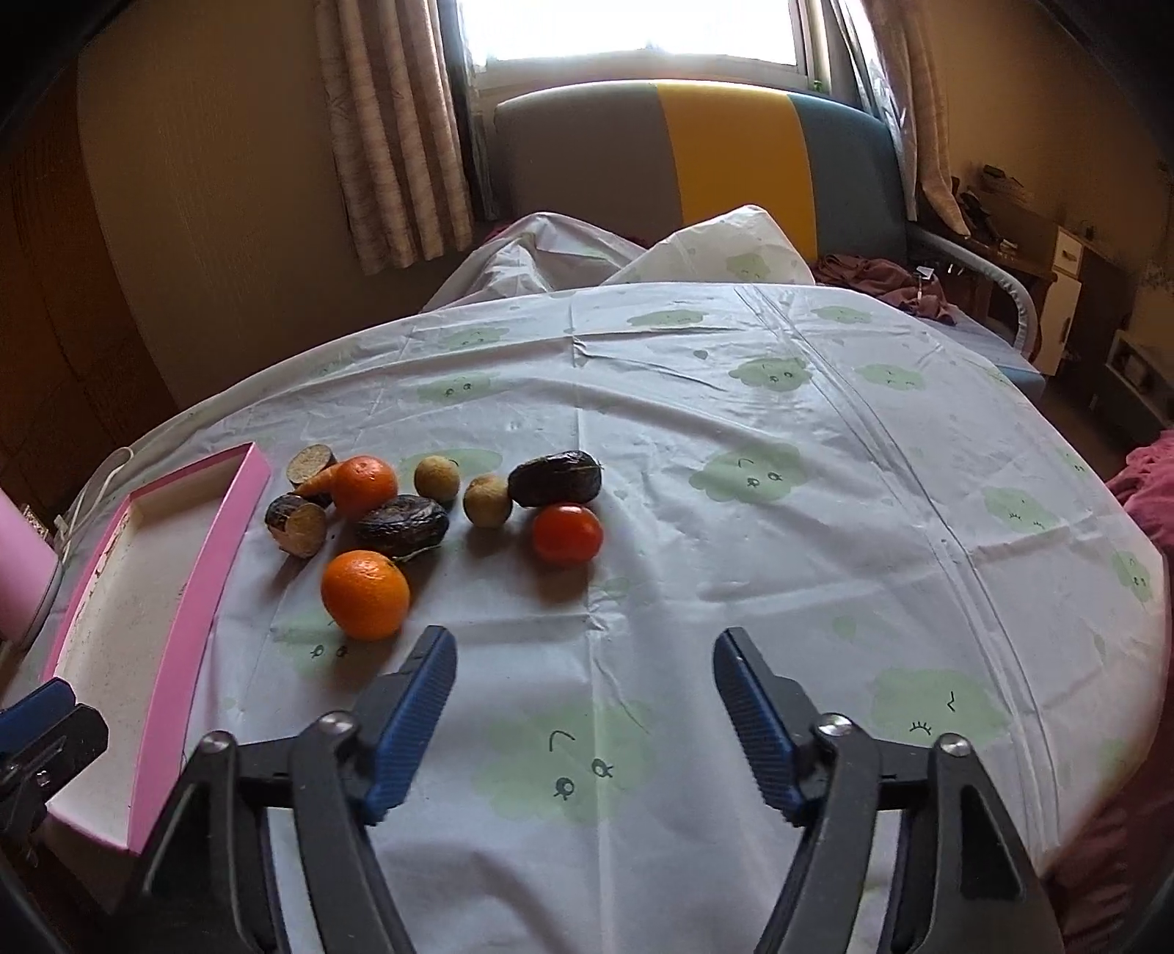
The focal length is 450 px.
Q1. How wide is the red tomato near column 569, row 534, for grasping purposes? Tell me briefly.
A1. 0.030 m

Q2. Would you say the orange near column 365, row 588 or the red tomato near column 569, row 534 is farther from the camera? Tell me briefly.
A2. the red tomato

